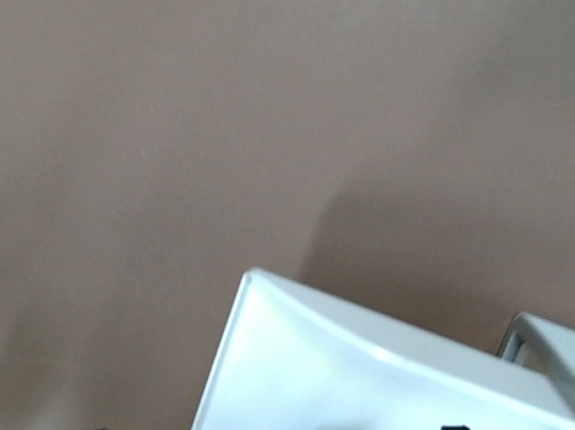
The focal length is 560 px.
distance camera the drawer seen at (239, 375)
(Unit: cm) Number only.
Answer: 31.9
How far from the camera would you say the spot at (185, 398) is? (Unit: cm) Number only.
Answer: 40.5
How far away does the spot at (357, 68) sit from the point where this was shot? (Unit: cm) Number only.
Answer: 35.4
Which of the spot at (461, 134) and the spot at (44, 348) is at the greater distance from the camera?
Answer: spot at (44, 348)
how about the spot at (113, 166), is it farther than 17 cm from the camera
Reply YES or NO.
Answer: YES
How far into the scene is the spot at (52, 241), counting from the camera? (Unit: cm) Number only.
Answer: 39.9
